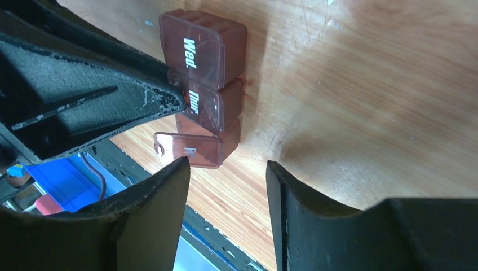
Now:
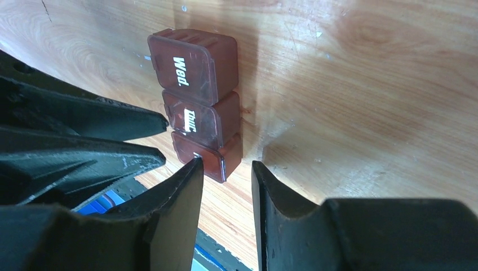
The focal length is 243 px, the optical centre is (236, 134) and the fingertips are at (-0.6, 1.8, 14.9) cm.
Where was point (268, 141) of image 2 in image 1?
[266, 115]
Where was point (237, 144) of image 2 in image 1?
[238, 126]
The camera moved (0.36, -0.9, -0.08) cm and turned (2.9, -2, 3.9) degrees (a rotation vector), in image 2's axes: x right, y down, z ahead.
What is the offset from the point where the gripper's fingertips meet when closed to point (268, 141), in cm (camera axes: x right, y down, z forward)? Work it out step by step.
Match in image 1: (266, 115)
Lens distortion: small
Without the rotation = (266, 115) rotated by (-2.9, 2, -3.9) degrees = (274, 125)
Parallax in y = 125 − 141 = -16 px
Pixels from centre = 125 − 134 = -9 px
Depth = (focal length × move down − pixels from centre × move ahead) ÷ parallax = (243 × (-0.9) − (-9) × (-0.08)) ÷ (-16) = (-218.7 − 0.72) ÷ (-16) = -219.42 ÷ (-16) = 13.7 cm
Right of the camera = (x − centre x) × depth ÷ focal length = (268 − 236) × 13.7 ÷ 243 = 1.8 cm
Down from the camera = (y − centre y) × depth ÷ focal length = (141 − 134) × 13.7 ÷ 243 = 0.4 cm
Offset = (right, down, depth) − fingertips = (1.8, 0.4, 13.7) − (-0.6, 1.8, 14.9) = (2.4, -1.4, -1.2) cm
Between the fingers? maybe
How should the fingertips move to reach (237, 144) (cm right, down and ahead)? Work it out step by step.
Match in image 1: (238, 126)
Lens distortion: small
Without the rotation = (238, 126) rotated by (-2.9, 2, -3.9) degrees = (246, 138)
Parallax in x = 246 − 237 = 9 px, too small to triangulate
Depth by eye ≈ 14.2 cm
Right of the camera = (x − centre x) × depth ÷ focal length = (237 − 236) × 14.2 ÷ 243 = 0.1 cm
Down from the camera = (y − centre y) × depth ÷ focal length = (144 − 134) × 14.2 ÷ 243 = 0.6 cm
Offset = (right, down, depth) − fingertips = (0.1, 0.6, 14.2) − (-0.6, 1.8, 14.9) = (0.7, -1.2, -0.7) cm
Between the fingers? maybe
